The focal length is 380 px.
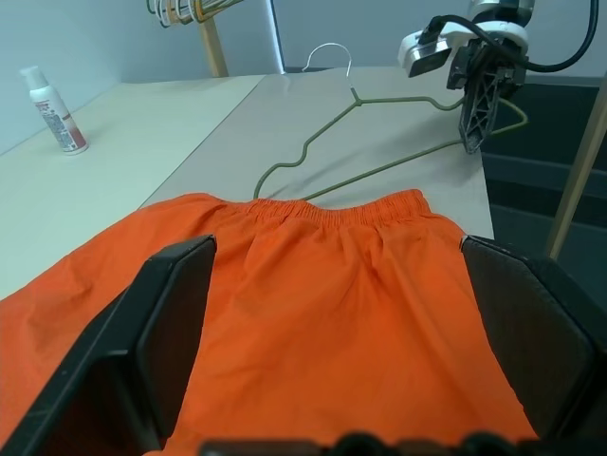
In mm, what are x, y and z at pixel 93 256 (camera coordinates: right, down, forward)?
(-207, 28, 370)

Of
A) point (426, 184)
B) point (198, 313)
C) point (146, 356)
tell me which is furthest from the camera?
point (426, 184)

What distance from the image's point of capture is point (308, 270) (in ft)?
0.99

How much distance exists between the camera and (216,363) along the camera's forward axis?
0.829 ft

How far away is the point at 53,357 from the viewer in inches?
11.12

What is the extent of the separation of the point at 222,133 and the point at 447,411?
526 millimetres

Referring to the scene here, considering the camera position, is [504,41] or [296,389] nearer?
[296,389]

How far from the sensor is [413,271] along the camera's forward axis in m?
0.28

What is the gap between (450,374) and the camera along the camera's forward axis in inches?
8.61

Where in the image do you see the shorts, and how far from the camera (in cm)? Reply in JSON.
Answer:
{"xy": [322, 313], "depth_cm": 26.9}

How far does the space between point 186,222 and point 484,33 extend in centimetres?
32.5

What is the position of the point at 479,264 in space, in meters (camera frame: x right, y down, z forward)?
(0.046, 0.010, 0.097)

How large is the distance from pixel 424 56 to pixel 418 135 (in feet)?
0.42

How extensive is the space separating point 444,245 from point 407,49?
219mm

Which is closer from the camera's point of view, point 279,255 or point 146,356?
point 146,356

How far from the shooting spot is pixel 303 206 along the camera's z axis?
361 millimetres

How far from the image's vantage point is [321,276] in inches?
11.61

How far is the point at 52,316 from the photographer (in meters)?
0.32
